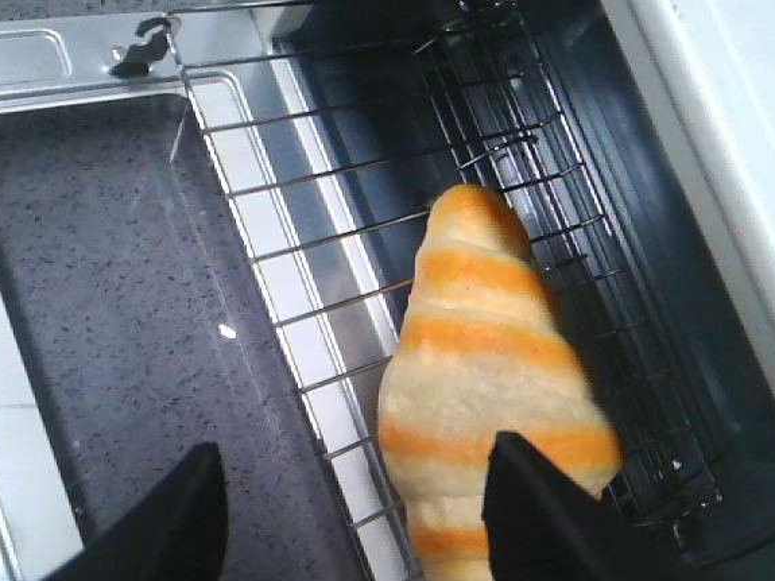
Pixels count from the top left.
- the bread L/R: right
